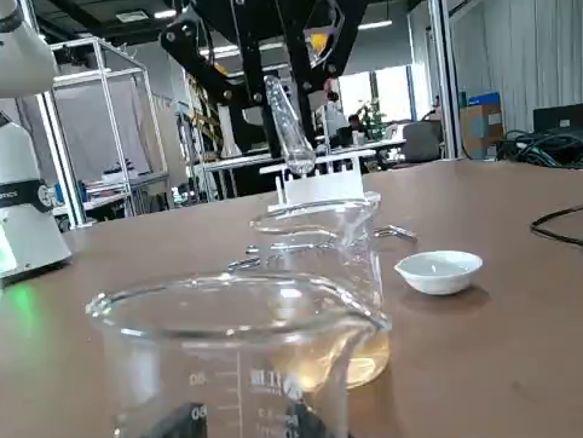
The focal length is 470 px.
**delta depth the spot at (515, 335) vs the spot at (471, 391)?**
approx. 5.3 centimetres

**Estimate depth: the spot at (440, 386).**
approx. 25.4 centimetres

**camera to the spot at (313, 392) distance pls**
approx. 11.6 centimetres

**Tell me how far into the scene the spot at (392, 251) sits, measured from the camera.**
approx. 54.2 centimetres

